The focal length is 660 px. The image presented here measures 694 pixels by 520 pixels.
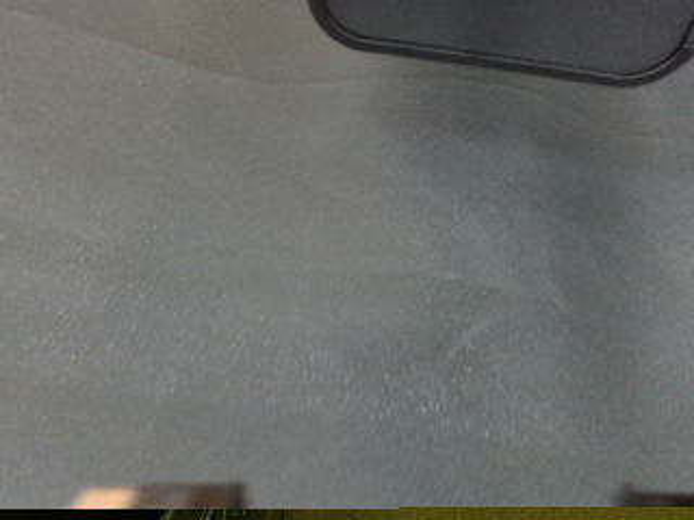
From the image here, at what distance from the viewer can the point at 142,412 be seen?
0.794ft

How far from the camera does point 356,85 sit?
364mm

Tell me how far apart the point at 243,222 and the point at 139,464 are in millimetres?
116

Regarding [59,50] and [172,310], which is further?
[59,50]

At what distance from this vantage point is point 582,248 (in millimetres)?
304

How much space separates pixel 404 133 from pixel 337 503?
18.7 centimetres

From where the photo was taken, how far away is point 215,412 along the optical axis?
0.243 m

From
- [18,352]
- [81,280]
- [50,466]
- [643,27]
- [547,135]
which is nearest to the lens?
[643,27]

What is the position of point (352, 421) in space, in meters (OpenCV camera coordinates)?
(-0.002, 0.059, 0.242)

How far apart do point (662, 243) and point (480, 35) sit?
16.5 cm

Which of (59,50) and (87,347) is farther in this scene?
(59,50)

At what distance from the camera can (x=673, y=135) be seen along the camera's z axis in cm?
36.8

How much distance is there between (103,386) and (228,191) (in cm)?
10.9

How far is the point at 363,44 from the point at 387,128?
0.413 ft

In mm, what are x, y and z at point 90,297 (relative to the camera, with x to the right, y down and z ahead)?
(-109, 16, 270)

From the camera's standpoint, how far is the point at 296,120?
1.138 feet

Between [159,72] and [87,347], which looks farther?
[159,72]

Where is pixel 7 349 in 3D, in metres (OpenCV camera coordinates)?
(-0.132, 0.034, 0.251)

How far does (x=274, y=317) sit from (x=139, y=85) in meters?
0.161

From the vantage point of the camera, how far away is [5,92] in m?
0.326

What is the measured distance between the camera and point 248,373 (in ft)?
0.831

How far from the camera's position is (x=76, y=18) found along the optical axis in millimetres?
368

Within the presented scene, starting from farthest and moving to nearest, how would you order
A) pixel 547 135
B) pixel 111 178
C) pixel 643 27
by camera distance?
pixel 547 135 > pixel 111 178 > pixel 643 27
